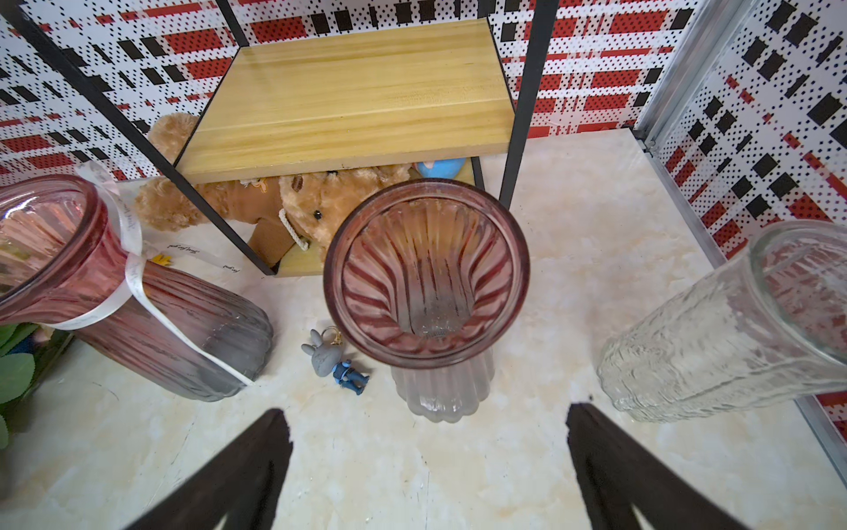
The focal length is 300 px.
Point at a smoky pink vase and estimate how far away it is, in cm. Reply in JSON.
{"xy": [428, 267], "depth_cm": 19.5}
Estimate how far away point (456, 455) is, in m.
0.28
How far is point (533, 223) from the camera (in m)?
0.41
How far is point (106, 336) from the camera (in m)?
0.21
